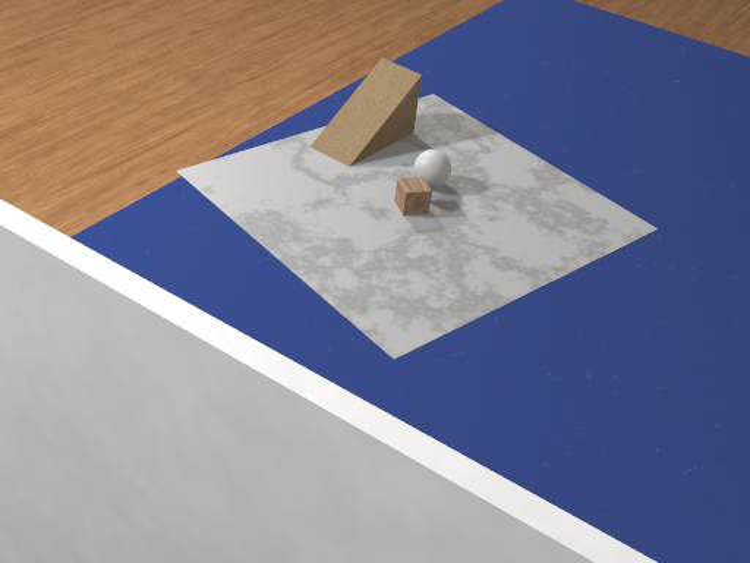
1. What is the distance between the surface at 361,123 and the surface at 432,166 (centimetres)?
12.3
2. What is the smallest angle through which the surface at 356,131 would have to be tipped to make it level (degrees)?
32
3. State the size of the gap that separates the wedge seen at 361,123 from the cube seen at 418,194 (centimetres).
8.4
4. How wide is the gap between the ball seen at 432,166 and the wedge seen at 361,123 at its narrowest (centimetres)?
6.7
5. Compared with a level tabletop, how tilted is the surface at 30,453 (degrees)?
90
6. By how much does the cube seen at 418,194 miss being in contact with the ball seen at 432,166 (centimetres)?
1.5
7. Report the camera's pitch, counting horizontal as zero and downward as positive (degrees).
37
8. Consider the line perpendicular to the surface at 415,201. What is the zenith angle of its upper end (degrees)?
90
